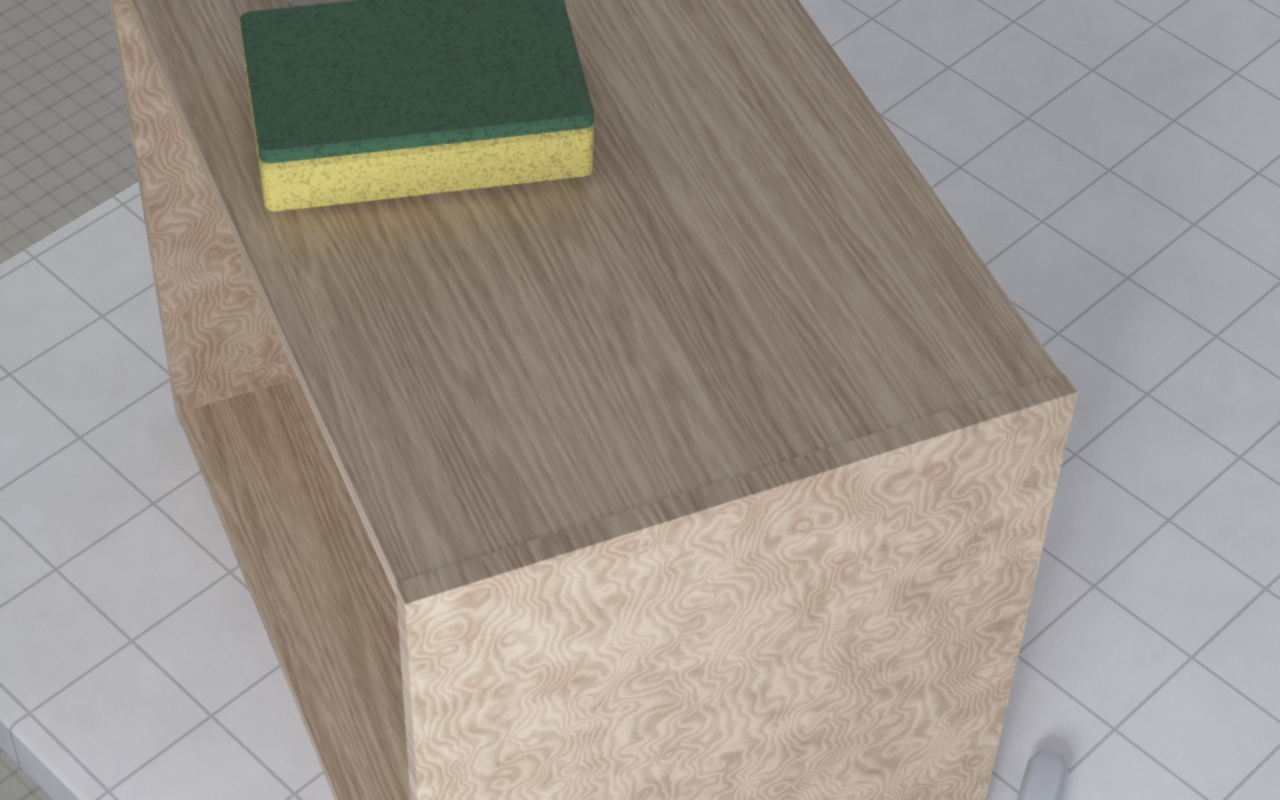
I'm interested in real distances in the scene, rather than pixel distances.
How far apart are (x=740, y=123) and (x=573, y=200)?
7.1 centimetres

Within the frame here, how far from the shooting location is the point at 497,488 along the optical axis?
0.823m

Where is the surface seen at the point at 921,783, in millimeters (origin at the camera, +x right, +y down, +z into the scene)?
(106, 145, 1003)

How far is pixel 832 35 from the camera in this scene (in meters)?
1.386

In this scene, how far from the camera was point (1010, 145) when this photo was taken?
52.51 inches

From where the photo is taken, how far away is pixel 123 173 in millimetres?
2369

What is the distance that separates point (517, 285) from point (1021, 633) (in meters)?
0.227

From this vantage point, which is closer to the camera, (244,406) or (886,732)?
(886,732)

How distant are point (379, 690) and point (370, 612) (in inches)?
1.59

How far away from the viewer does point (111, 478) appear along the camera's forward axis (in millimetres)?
1176

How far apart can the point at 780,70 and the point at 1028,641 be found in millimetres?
304

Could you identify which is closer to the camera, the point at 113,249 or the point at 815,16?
the point at 113,249

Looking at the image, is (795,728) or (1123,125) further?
(1123,125)

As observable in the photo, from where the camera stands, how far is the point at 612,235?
89.7 centimetres

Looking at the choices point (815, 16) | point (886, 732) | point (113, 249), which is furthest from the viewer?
point (815, 16)

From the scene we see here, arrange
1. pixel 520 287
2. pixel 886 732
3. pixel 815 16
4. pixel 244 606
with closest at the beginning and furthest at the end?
1. pixel 520 287
2. pixel 886 732
3. pixel 244 606
4. pixel 815 16

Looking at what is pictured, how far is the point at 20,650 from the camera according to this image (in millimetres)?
1113

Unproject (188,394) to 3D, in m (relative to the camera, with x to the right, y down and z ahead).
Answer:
(-0.201, -0.002, 1.185)

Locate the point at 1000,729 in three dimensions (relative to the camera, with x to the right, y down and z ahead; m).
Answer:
(0.135, 0.124, 0.998)

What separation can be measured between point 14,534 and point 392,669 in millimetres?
185

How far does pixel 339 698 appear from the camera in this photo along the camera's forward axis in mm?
1090

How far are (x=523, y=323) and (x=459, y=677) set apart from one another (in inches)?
4.72

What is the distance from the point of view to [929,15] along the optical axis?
139.9 centimetres
